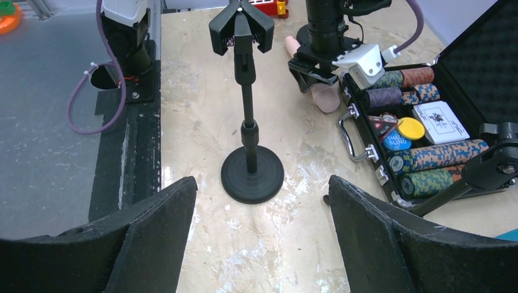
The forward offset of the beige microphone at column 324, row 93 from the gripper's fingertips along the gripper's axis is 362 mm.
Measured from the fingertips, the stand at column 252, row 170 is 298 mm away.
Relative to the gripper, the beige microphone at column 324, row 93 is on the right.
